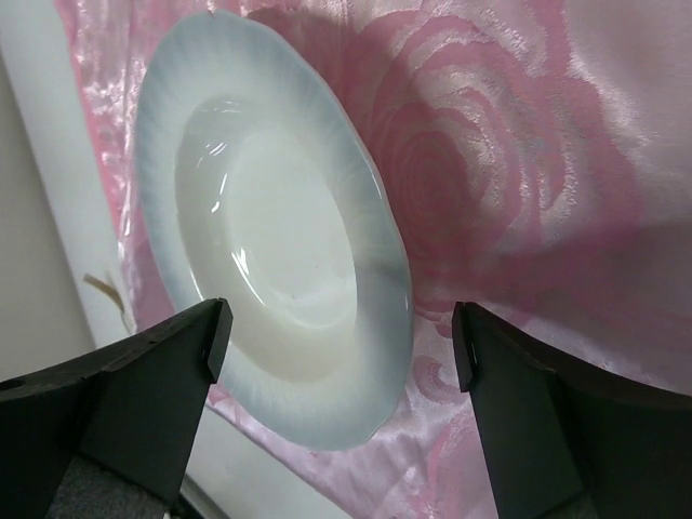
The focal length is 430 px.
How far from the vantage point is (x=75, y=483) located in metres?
0.073

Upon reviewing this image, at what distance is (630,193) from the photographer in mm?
116

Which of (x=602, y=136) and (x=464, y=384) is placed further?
(x=464, y=384)

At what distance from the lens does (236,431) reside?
14.74 inches

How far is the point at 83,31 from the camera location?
0.336m

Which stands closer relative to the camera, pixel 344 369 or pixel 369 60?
pixel 369 60

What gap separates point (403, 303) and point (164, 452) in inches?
3.17

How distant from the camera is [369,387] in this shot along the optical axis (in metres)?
0.173

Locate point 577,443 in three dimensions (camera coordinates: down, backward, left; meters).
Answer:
(0.031, -0.070, -0.037)

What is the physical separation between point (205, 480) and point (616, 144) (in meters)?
0.525

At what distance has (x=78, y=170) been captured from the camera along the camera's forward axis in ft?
1.514

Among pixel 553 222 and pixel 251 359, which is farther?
pixel 251 359

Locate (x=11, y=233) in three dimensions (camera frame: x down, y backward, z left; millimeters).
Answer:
(-33, -596, 489)

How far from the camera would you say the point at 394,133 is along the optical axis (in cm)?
16.5

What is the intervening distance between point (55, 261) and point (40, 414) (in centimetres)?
70.5

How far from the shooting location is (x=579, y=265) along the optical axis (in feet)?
0.431

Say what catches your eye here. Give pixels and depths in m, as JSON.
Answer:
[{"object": "plate", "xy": [269, 227], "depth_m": 0.234}]

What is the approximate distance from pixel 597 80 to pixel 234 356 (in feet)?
0.741
